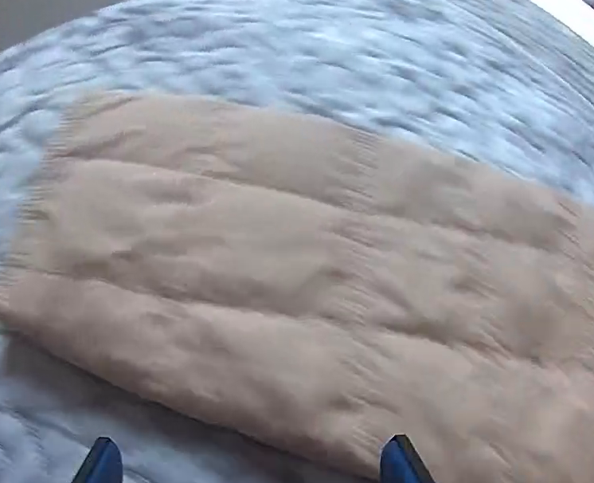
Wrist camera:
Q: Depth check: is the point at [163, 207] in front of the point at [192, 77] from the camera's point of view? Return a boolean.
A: True
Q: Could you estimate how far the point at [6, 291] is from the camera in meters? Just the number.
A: 0.136
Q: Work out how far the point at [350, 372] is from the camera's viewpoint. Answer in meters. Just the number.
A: 0.142
